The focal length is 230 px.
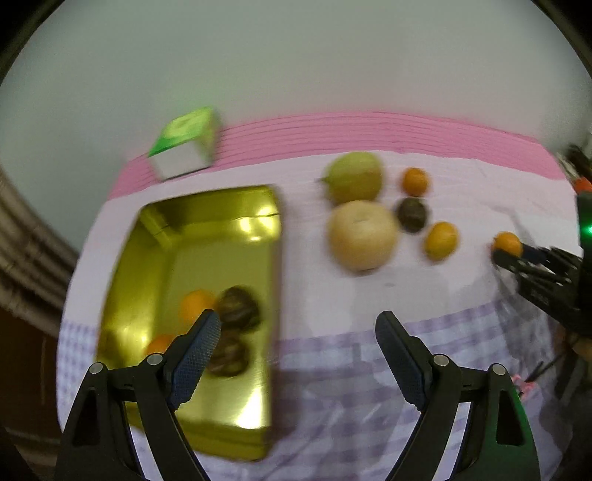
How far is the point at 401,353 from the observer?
0.255ft

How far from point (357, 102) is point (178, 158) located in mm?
347

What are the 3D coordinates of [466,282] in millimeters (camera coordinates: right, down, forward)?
(181, 33, 192)

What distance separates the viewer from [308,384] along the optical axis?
0.540 ft

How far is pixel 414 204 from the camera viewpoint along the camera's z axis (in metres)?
0.221

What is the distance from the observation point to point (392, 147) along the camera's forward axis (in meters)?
0.319

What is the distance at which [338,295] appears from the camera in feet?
0.668

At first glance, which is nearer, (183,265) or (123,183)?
(183,265)

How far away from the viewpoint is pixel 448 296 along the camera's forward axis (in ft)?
0.614

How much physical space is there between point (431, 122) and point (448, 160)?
0.139 metres

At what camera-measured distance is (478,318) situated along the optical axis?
168 mm

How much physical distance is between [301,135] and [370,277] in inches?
10.76

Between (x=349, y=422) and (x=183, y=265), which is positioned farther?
(x=183, y=265)

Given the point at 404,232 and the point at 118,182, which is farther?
the point at 118,182

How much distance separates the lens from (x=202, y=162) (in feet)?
1.070

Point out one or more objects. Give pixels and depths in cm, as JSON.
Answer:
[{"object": "gold tray", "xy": [207, 237], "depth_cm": 25.7}, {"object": "green pear", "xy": [355, 176], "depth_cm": 21.1}, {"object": "pale round pear", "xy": [363, 235], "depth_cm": 18.4}, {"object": "dark fruit", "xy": [413, 215], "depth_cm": 21.5}]

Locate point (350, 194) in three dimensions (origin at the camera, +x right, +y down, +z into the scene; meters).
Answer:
(0.055, -0.057, 0.221)

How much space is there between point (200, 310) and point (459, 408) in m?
0.249
